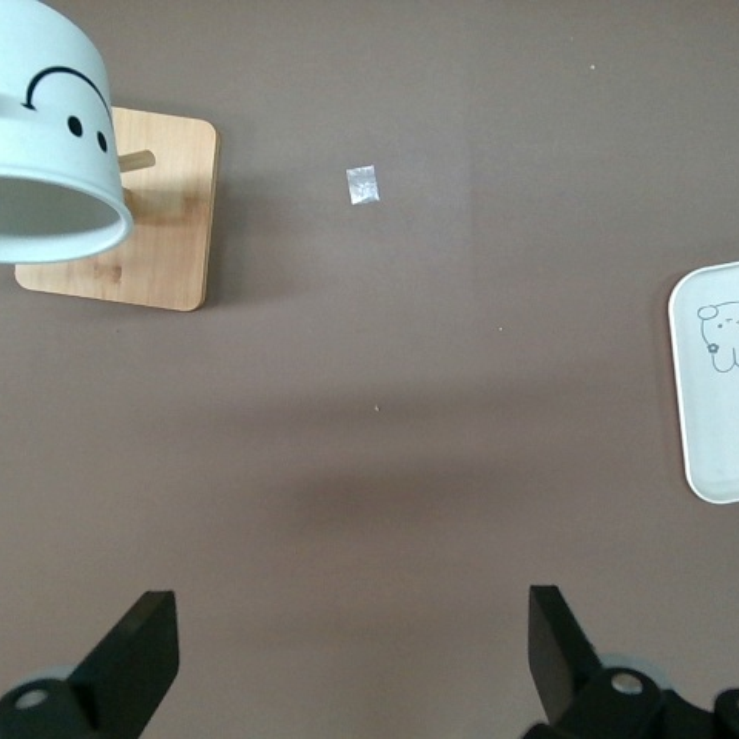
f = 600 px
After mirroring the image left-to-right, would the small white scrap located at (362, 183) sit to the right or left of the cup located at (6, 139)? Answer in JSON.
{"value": "left"}
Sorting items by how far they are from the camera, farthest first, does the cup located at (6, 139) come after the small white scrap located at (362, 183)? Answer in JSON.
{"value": "yes"}
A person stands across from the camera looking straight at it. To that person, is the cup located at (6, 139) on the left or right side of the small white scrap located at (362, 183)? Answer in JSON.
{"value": "right"}
